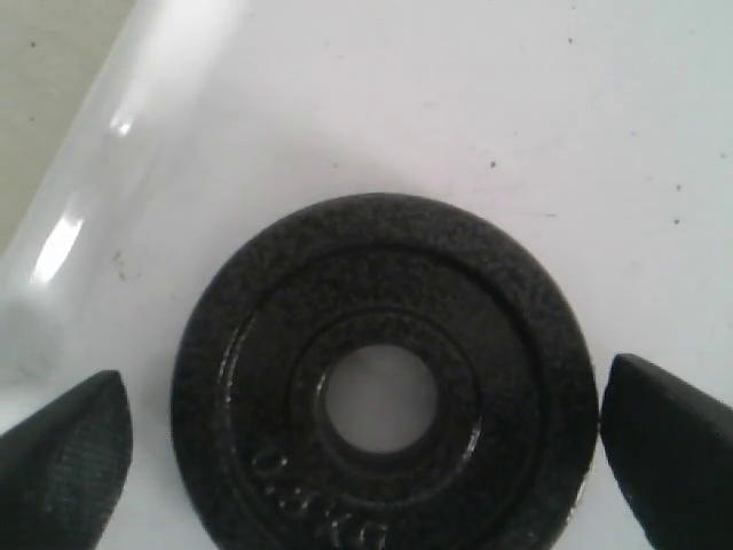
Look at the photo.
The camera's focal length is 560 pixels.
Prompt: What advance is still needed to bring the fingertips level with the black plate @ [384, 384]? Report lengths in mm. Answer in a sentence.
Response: Moving straight along its axis, the tool tip reaches the level of the black plate @ [384, 384] after 11 millimetres.

